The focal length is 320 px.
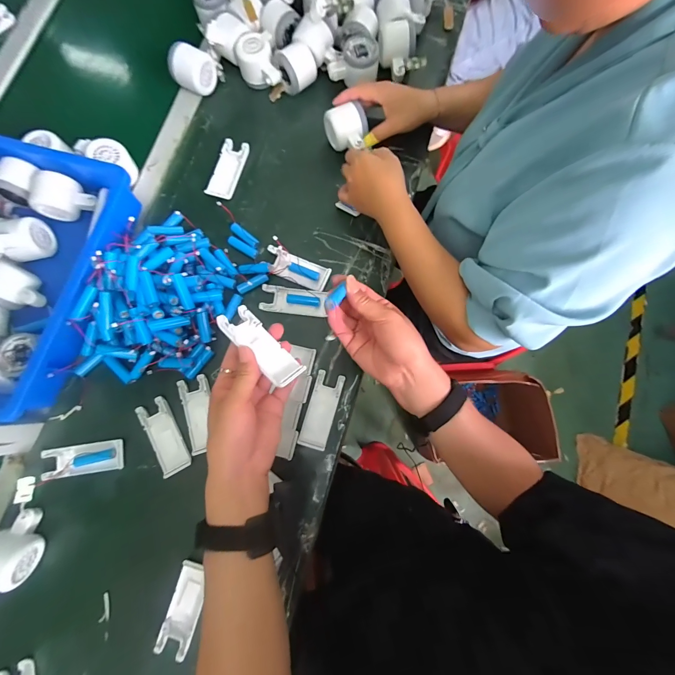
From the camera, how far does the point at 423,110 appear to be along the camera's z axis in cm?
49.4

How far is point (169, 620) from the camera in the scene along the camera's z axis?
41.2cm

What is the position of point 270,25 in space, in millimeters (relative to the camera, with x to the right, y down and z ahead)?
(-117, -550, 562)

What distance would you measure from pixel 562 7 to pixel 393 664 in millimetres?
877

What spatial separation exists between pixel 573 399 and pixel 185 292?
142.8cm

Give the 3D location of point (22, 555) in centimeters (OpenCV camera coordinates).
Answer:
(-39.7, 27.4, 40.1)

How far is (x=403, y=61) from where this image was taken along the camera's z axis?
1.789ft

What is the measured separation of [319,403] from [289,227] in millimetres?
283

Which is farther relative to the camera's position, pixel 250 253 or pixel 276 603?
pixel 250 253

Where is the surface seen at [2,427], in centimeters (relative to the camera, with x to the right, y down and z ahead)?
(-42.1, 11.2, 40.1)

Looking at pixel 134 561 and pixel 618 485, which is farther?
pixel 618 485

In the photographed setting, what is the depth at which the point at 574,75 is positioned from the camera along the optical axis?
12.35 inches

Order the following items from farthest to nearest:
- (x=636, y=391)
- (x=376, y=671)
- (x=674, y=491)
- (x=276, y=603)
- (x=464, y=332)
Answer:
1. (x=636, y=391)
2. (x=674, y=491)
3. (x=376, y=671)
4. (x=464, y=332)
5. (x=276, y=603)

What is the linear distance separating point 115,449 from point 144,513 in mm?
110

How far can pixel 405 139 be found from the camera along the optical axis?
1.743 ft

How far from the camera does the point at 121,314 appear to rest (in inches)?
16.58

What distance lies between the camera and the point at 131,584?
443mm

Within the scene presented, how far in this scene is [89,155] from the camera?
1.580ft

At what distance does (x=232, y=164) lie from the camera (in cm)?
53.5

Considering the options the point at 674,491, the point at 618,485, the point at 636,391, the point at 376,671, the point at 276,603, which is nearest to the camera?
the point at 276,603

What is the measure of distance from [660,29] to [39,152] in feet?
2.418

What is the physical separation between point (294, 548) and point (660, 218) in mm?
519

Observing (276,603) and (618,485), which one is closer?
(276,603)
